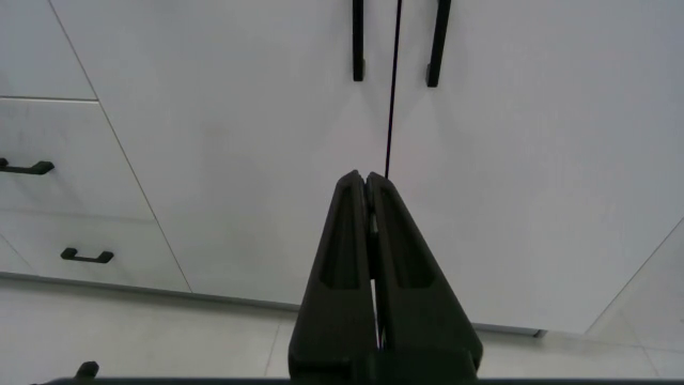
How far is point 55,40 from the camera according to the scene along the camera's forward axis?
40.6 centimetres

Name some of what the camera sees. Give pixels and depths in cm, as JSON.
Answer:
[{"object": "cabinet doors", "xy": [514, 160], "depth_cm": 40.6}]

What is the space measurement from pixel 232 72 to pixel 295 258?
12.25 inches

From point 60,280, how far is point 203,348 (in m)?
0.443

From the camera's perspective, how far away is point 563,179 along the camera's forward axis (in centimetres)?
41.3

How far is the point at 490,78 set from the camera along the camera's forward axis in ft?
1.153

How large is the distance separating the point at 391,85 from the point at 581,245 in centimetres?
34.8

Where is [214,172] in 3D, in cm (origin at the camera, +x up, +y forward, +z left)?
(2.9, 49.1, 17.8)

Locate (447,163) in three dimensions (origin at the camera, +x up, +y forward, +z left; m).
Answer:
(0.036, 0.422, -0.128)

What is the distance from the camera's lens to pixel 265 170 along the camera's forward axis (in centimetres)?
47.2

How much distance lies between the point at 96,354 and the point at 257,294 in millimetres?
385

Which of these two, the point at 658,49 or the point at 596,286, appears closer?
the point at 658,49

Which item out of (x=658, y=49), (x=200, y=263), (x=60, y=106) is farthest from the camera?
(x=200, y=263)

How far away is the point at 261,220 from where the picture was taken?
0.537 metres

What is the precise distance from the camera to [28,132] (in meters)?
0.505

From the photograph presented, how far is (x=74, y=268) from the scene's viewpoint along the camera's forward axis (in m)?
0.731

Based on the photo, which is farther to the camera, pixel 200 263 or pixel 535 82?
pixel 200 263

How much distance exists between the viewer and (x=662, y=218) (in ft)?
1.416
